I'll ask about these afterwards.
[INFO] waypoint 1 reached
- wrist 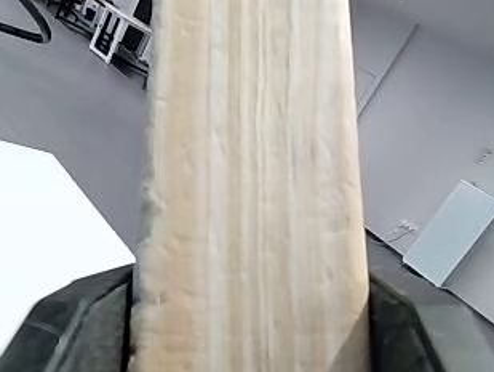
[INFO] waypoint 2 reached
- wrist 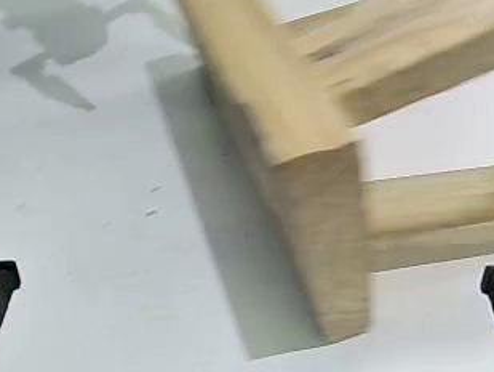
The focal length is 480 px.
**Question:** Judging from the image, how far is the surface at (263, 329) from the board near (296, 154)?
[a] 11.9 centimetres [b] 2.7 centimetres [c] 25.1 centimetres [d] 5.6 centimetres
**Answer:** a

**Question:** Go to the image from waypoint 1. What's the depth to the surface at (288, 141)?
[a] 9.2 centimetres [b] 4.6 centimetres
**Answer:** a

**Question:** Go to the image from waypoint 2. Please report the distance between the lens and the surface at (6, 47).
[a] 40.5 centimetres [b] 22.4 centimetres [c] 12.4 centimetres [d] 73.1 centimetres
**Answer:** a

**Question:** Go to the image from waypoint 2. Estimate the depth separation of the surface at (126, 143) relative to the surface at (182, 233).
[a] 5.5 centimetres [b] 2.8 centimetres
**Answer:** a

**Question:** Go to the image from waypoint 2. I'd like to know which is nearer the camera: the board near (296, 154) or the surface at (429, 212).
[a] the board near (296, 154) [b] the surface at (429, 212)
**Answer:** a

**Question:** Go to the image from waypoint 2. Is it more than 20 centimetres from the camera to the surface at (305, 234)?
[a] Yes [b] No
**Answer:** b

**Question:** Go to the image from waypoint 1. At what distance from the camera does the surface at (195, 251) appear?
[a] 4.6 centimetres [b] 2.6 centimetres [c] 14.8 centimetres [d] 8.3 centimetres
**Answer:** d

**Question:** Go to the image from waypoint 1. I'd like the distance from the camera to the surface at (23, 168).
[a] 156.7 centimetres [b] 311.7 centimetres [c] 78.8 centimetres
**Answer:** c

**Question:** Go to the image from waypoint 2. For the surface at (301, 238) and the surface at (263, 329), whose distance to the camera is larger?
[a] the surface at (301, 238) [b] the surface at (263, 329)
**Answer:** b

